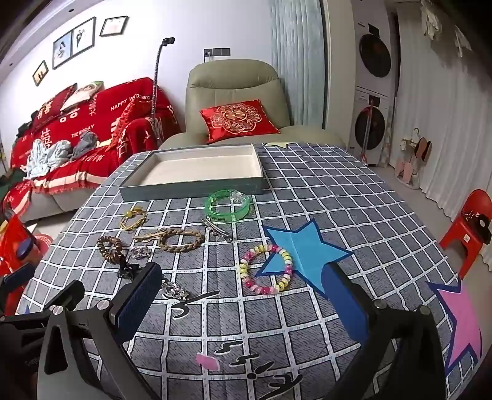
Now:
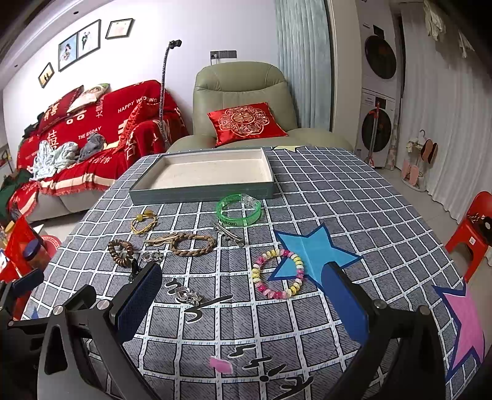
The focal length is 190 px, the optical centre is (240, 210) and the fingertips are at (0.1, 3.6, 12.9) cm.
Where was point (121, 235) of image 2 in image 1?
[110, 231]
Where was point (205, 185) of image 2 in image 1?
[194, 181]
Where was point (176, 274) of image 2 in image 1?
[164, 270]
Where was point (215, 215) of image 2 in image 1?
[203, 211]
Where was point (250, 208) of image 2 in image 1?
[239, 203]
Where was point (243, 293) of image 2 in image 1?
[230, 289]
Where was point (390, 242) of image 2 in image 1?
[382, 237]
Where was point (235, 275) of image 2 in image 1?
[222, 270]
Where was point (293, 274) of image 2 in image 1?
[281, 270]
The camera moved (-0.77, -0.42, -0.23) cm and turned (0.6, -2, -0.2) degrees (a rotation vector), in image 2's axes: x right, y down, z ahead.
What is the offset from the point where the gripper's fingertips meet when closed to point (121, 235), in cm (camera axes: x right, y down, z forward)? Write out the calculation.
Match in image 1: (110, 231)
Lens distortion: too large to triangulate
Depth ≈ 28.2 cm
Right of the camera ≈ -20.9 cm
Down from the camera ≈ 4.4 cm
From the fingertips = (right, down, depth) - fingertips = (-20.9, 4.4, 28.2) - (0.1, 3.6, 12.9) = (-21.0, 0.8, 15.3) cm
Is that point where the fingertips would close? no
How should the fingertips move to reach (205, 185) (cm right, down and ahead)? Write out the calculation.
Match in image 1: (194, 181)
Lens distortion: small
Corrected for the turn = (194, 181) rotated by (-0.6, 2, 0.2) degrees = (201, 183)
Parallax in x = 201 - 205 = -4 px, too small to triangulate
Depth ≈ 33.0 cm
Right of the camera ≈ -6.3 cm
Down from the camera ≈ -4.3 cm
From the fingertips = (right, down, depth) - fingertips = (-6.3, -4.3, 33.0) - (0.1, 3.6, 12.9) = (-6.4, -7.9, 20.1) cm
Is that point where the fingertips would close? no
